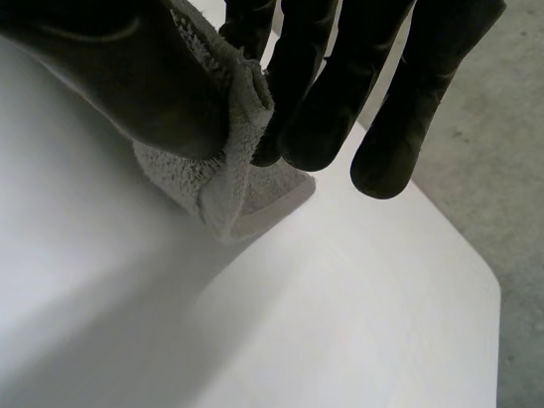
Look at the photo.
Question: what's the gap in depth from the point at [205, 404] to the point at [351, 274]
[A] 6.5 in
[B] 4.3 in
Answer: [A]

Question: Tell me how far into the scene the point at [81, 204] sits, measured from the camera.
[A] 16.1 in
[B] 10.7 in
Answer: [B]

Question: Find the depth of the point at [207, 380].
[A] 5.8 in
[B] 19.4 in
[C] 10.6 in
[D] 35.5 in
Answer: [C]

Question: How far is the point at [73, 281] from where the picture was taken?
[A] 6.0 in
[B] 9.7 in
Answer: [B]

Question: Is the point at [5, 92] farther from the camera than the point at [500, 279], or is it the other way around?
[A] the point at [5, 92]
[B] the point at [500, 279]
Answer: [B]

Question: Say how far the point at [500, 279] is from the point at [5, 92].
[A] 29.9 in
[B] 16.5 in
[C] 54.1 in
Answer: [A]

